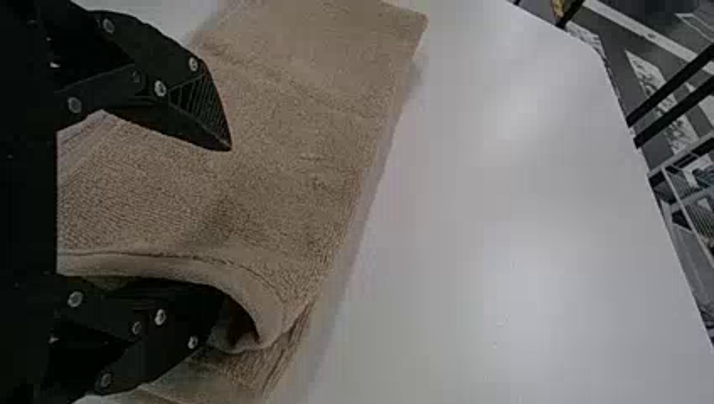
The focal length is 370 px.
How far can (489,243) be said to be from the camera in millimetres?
283

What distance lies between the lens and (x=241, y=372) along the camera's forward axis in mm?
169

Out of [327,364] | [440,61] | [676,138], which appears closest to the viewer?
[327,364]

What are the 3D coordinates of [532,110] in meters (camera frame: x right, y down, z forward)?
(0.203, -0.108, 0.434)

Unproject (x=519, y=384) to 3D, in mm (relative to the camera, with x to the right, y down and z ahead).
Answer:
(95, 112, 220)

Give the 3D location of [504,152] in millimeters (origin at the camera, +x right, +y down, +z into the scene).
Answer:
(141, -48, 363)

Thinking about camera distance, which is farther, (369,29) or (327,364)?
(369,29)

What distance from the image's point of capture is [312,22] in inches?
13.88

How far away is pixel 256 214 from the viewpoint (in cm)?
21.8

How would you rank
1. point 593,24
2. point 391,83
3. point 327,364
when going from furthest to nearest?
point 593,24 → point 391,83 → point 327,364

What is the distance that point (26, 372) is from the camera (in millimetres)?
94

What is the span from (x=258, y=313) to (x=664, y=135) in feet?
11.56

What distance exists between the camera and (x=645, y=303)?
0.982 ft

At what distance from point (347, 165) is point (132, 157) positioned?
0.440 ft

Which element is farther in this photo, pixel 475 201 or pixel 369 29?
pixel 369 29

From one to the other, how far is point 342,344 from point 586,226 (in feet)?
0.86

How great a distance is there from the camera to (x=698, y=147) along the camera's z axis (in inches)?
57.14

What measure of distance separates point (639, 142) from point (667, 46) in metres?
3.67

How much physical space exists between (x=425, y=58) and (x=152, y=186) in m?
0.33

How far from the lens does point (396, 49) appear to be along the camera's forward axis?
36.4 centimetres

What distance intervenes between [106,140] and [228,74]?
102 millimetres

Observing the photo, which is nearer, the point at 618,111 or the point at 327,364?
the point at 327,364

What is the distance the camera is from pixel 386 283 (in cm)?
23.1
